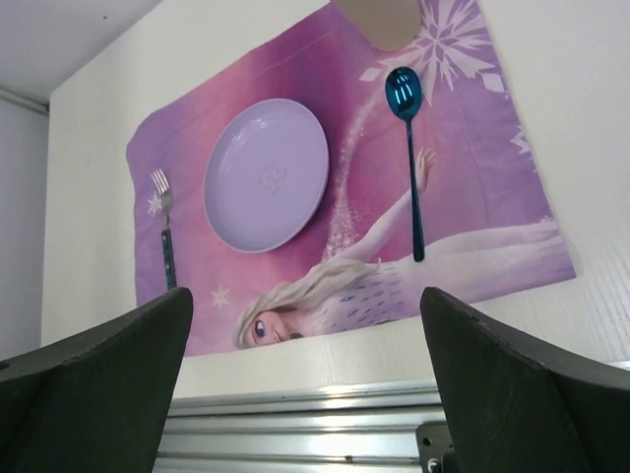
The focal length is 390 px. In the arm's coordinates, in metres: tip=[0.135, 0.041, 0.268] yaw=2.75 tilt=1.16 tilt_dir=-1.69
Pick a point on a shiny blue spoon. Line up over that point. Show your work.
Shiny blue spoon: at (404, 89)
Going straight down, the gripper lands at: (452, 310)
Error right in the image ≈ -0.028 m
Error up in the image ≈ 0.231 m
Image right, in the arm's axes = (cos(yaw), sin(yaw)) = (cos(2.75), sin(2.75)) = (-0.924, 0.382)
Image up, in the arm's axes = (-sin(yaw), cos(yaw)) = (-0.382, -0.924)
Move = error right · image right + error up · image up = -0.028 · (-0.924, 0.382) + 0.231 · (-0.382, -0.924) = (-0.062, -0.224) m
New position = tip + move = (0.135, 0.041) + (-0.062, -0.224) = (0.073, -0.183) m
Distance to move = √((-0.062)² + (-0.224)²) = 0.232 m
Lined up already (within 0.02 m)? 0.232 ≥ 0.02, so no
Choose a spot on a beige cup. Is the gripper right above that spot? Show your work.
Beige cup: at (390, 24)
Going straight down, the gripper lands at: (452, 310)
Error right in the image ≈ -0.032 m
Error up in the image ≈ 0.294 m
Image right, in the arm's axes = (cos(yaw), sin(yaw)) = (cos(2.75), sin(2.75)) = (-0.924, 0.382)
Image up, in the arm's axes = (-sin(yaw), cos(yaw)) = (-0.382, -0.924)
Move = error right · image right + error up · image up = -0.032 · (-0.924, 0.382) + 0.294 · (-0.382, -0.924) = (-0.083, -0.284) m
New position = tip + move = (0.135, 0.041) + (-0.083, -0.284) = (0.052, -0.243) m
Distance to move = √((-0.083)² + (-0.284)²) = 0.296 m
Lined up (within 0.02 m)? 0.296 ≥ 0.02, so no
